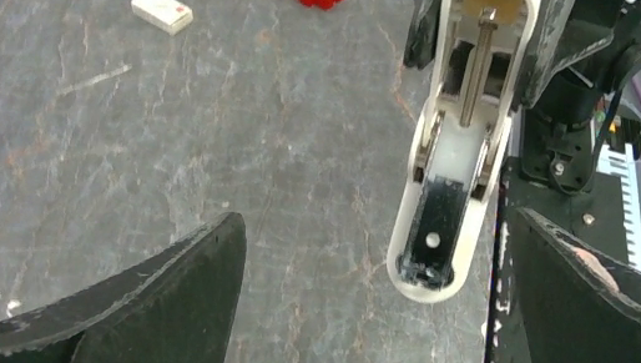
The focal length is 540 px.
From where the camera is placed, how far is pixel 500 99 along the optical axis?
0.138 m

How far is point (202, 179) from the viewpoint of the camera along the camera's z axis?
1.533 feet

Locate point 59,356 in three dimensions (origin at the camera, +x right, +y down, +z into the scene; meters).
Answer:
(-0.031, 0.021, 0.069)

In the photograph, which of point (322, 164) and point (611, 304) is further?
point (322, 164)

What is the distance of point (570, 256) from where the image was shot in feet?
0.335

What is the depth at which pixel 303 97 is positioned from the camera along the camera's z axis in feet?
1.733

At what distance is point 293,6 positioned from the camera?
0.607m

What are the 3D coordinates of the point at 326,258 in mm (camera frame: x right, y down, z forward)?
(6, 60, 431)

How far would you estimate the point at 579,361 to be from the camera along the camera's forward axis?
0.094 metres

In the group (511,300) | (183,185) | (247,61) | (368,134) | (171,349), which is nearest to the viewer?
(171,349)

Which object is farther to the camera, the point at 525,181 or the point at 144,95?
the point at 144,95

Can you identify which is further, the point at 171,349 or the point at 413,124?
the point at 413,124

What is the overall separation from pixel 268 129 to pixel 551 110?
0.273m

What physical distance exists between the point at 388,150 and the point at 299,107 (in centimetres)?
9.5

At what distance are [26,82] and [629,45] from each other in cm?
52.9

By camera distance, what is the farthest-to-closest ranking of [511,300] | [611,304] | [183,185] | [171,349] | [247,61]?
1. [247,61]
2. [183,185]
3. [511,300]
4. [171,349]
5. [611,304]

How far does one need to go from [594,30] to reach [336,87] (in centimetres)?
37.7

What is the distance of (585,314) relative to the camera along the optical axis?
9.0 cm

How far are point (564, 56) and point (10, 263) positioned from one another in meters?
0.406

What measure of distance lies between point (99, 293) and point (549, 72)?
0.363ft

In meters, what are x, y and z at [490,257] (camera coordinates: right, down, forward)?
(0.142, 0.063, 0.438)

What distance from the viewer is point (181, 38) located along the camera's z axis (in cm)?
56.5

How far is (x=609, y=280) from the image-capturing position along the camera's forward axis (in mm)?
90
